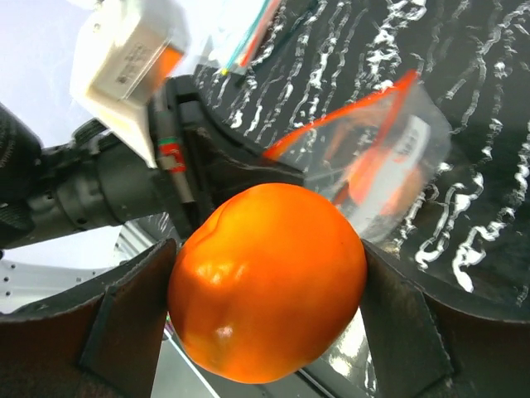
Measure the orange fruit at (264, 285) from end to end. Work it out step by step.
Real size ≈ 7.3 cm
Opposite edges: (193, 360), (337, 210)
Apparent size = sqrt((337 - 193)^2 + (360 - 210)^2) = 208 px
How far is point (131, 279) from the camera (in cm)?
9.5
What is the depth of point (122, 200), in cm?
19.2
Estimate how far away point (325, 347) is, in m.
0.11
